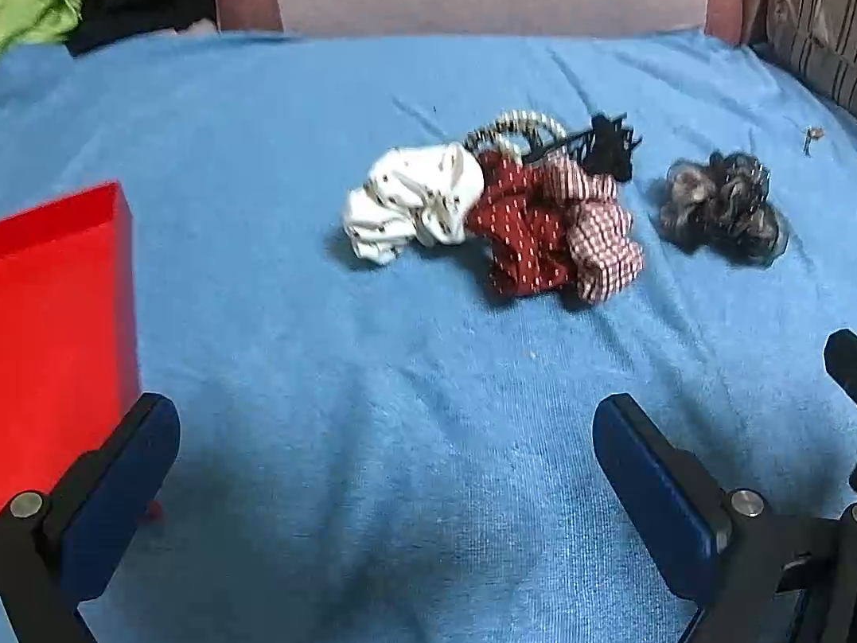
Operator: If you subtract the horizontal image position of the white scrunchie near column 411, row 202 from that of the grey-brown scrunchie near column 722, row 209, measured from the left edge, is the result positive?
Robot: yes
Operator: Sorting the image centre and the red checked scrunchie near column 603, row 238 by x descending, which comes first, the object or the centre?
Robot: the object
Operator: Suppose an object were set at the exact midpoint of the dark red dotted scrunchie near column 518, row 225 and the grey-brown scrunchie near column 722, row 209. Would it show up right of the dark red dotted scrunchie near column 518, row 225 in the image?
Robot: yes
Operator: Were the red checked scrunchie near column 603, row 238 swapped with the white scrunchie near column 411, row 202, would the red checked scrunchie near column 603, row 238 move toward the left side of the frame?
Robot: yes
